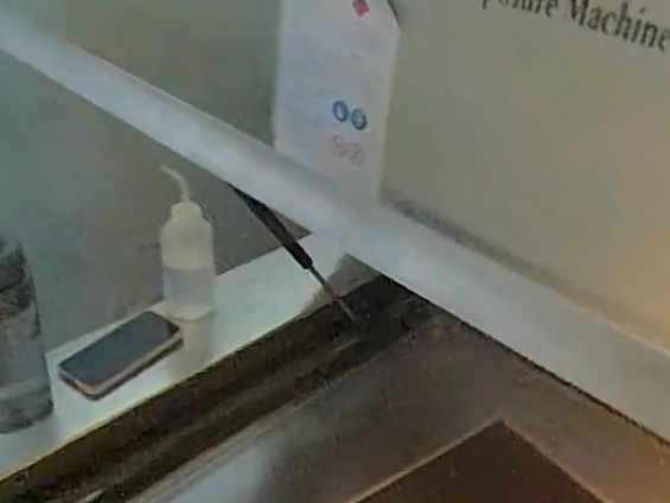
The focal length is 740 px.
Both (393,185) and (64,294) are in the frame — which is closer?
(393,185)

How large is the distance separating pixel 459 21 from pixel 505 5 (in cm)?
7.9

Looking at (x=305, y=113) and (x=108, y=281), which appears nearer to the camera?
(x=305, y=113)

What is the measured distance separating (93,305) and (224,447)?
1.309ft

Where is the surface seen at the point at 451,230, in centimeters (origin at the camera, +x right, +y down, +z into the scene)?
(17.3, -3.1, 110.8)

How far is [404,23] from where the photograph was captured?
919 mm

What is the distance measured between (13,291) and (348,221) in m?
0.504

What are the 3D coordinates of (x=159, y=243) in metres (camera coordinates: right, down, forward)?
(-0.263, -0.012, 1.111)

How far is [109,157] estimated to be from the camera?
1071mm

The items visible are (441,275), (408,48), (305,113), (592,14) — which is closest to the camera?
(592,14)

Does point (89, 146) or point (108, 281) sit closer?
point (89, 146)

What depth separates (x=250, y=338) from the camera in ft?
3.581

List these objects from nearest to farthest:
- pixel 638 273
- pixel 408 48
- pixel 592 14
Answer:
pixel 592 14, pixel 638 273, pixel 408 48

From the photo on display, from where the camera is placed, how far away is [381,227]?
3.727 ft

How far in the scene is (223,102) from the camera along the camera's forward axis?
3.763ft

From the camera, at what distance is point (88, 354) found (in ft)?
3.367

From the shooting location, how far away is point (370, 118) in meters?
1.014

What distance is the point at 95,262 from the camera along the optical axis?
3.858ft

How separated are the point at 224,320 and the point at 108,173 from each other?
0.904 feet

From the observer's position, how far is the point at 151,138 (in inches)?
40.44

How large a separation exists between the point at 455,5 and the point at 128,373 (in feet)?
2.038

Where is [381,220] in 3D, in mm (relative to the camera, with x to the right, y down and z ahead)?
(70, -48, 1127)

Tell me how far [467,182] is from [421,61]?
20.2 cm
